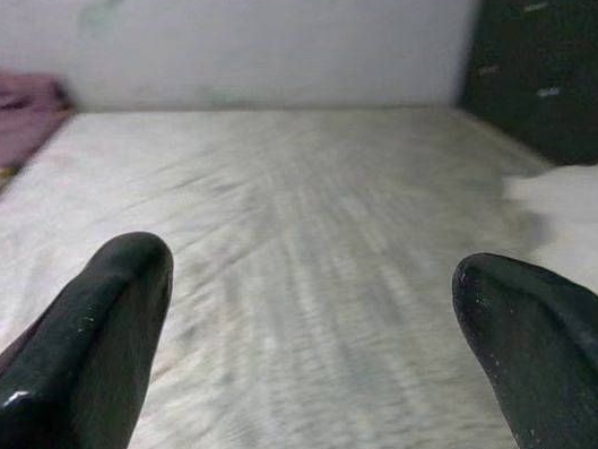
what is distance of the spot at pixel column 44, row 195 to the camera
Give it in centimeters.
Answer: 92.6 centimeters
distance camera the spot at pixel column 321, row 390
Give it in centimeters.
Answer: 54.1 centimeters
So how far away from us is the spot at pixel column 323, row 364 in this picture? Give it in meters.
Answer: 0.577 meters
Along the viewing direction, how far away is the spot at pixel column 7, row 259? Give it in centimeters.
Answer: 74.4 centimeters
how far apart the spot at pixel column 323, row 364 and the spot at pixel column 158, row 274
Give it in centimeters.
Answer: 51.5 centimeters
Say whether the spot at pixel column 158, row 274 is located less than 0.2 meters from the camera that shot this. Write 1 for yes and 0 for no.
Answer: 1
